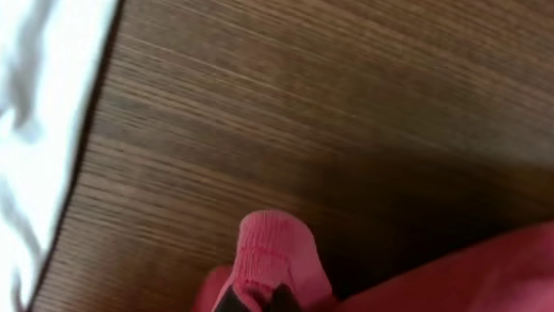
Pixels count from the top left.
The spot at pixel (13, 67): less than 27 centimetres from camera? yes
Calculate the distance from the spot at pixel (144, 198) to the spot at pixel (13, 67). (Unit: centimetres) It's about 5.9 centimetres.
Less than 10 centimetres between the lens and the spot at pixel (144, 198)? no
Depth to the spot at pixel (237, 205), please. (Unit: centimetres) Approximately 16.8 centimetres.
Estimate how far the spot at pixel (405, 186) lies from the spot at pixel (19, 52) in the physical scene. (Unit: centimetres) 13.9 centimetres or so.
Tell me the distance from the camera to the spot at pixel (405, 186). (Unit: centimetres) The camera is 17.6 centimetres from the spot at pixel (405, 186).
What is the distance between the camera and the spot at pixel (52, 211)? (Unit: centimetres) 15.5 centimetres, roughly.
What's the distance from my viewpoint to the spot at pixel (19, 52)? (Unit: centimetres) Approximately 14.2 centimetres.
